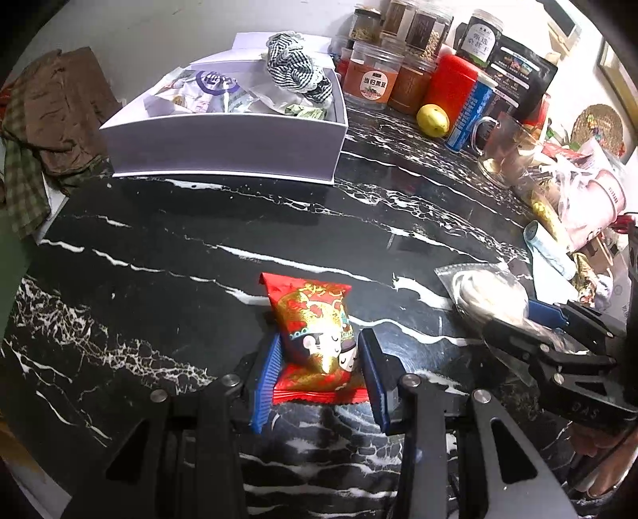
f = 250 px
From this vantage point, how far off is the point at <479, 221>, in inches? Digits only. 9.0
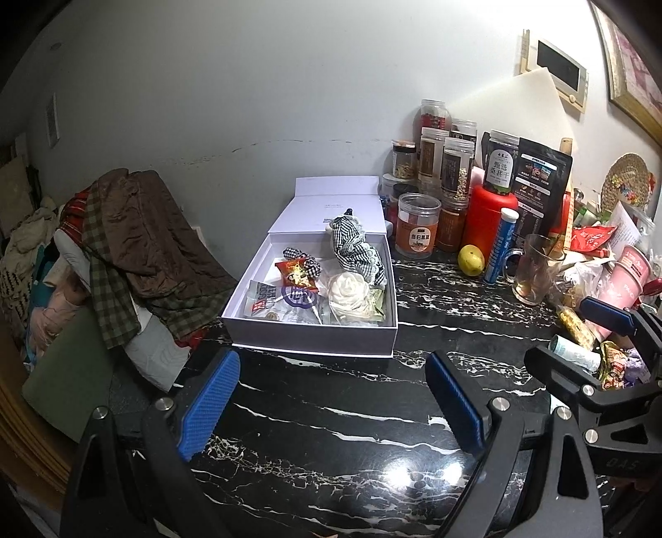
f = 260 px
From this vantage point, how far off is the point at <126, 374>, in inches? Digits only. 29.6
